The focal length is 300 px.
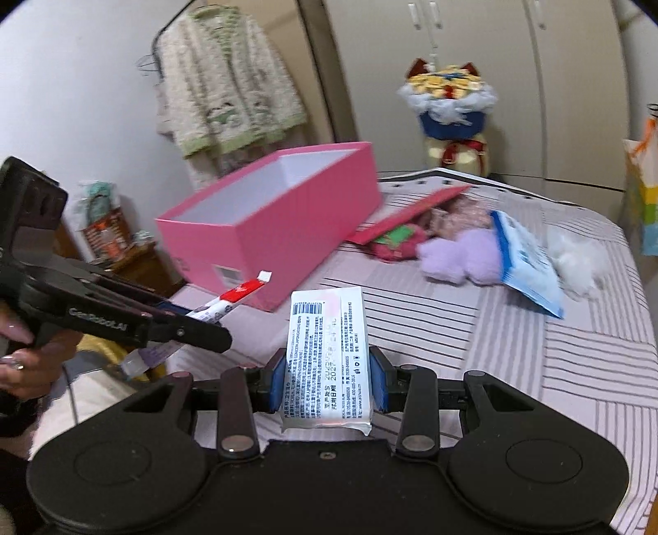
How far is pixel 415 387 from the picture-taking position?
0.276ft

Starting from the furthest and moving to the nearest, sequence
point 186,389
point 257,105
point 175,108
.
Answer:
point 257,105 → point 175,108 → point 186,389

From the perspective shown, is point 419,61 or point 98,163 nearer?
point 419,61

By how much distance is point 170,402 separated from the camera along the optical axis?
0.070 meters

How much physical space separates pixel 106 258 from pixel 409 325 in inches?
51.33

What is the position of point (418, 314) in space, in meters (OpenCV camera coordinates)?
(0.089, 0.027, 0.289)

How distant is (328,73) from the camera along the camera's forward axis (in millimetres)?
1116

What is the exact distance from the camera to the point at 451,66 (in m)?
0.657

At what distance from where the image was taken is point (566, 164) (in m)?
0.751

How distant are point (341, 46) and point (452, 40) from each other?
1.333 feet

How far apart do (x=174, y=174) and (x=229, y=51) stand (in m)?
0.806

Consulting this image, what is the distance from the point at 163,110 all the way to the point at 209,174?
2.174 feet

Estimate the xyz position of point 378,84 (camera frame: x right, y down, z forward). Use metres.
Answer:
(0.187, -0.729, 0.923)

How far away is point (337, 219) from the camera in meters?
0.407

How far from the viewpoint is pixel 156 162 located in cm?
137.7

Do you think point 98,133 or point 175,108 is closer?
point 175,108

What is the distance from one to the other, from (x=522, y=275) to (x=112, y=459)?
293 millimetres

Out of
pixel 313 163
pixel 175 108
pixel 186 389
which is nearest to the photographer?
pixel 186 389

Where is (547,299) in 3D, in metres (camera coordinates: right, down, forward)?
(0.209, 0.012, 0.237)

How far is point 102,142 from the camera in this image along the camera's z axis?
110.2 cm

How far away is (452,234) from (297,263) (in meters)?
0.194

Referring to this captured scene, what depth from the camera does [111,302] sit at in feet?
0.453

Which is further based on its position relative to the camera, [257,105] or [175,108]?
[257,105]
